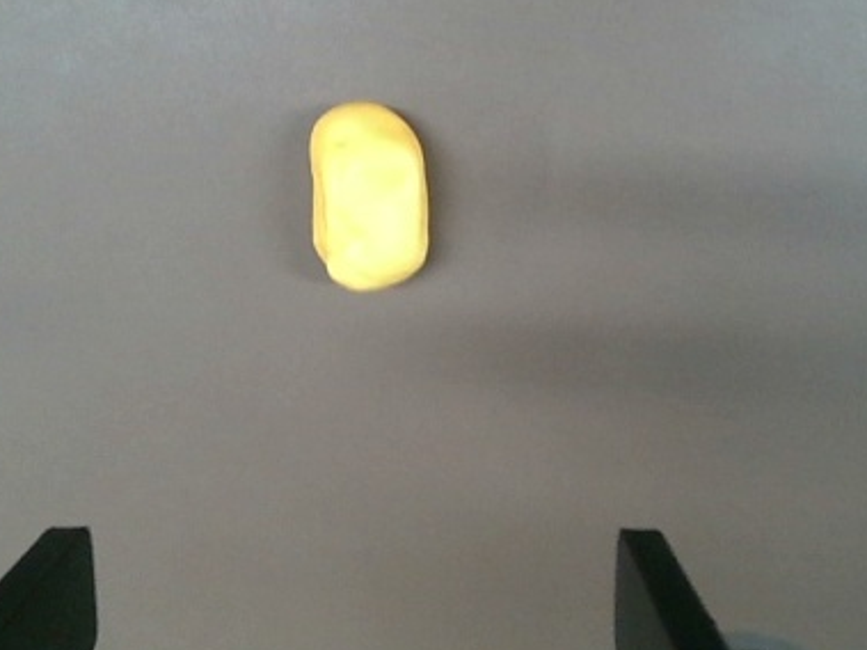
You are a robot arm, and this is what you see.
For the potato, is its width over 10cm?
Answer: no
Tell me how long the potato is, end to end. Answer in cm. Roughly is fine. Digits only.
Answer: 9
